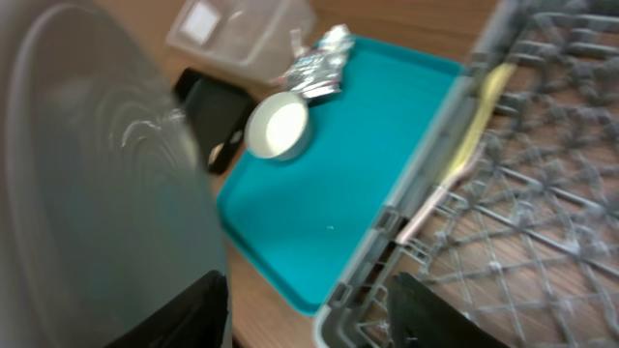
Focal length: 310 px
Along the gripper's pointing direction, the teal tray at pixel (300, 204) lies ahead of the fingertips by 0.367 m.
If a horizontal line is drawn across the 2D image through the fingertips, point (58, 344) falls below it.
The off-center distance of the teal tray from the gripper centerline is 0.013 m left.
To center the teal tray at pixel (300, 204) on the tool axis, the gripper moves 0.013 m left and 0.186 m down.
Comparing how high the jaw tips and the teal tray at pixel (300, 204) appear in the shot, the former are lower.
